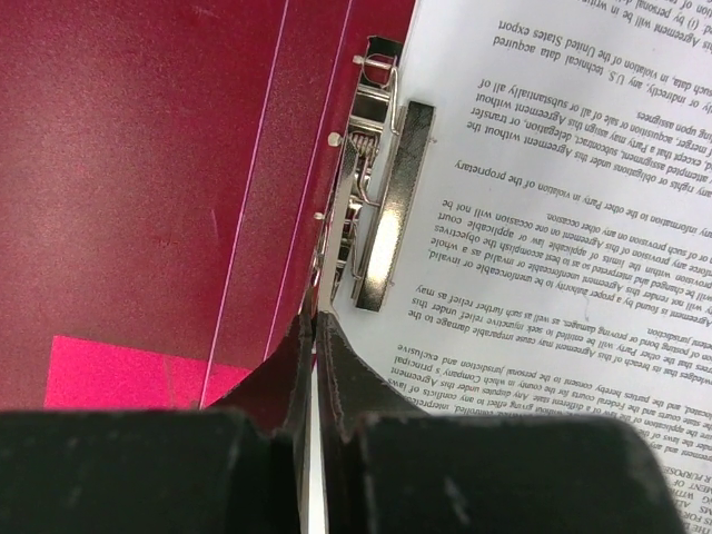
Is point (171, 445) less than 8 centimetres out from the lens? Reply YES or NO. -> YES.
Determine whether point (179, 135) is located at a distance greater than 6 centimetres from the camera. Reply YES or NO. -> YES.
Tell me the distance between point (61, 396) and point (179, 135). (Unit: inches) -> 4.0 inches.
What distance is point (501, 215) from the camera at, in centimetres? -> 16.5 centimetres.
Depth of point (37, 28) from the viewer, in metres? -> 0.135 metres.
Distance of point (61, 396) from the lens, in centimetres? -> 16.1 centimetres.
